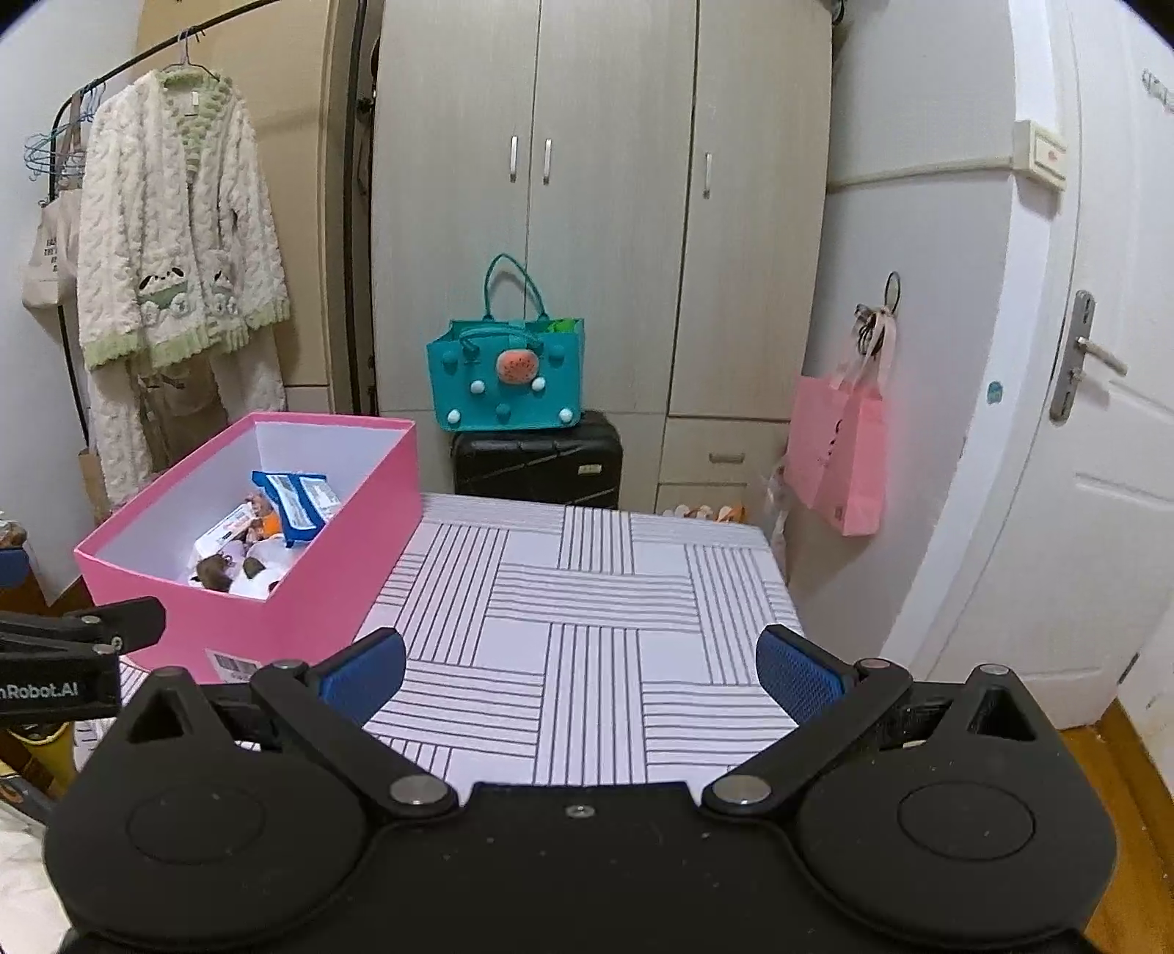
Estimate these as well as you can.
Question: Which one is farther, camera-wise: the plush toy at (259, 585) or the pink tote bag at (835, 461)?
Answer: The pink tote bag.

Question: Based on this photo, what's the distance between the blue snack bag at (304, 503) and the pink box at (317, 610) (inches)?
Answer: 5.9 in.

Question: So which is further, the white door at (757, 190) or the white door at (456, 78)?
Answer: The white door at (757, 190).

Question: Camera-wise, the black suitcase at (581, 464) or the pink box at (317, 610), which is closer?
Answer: The pink box.

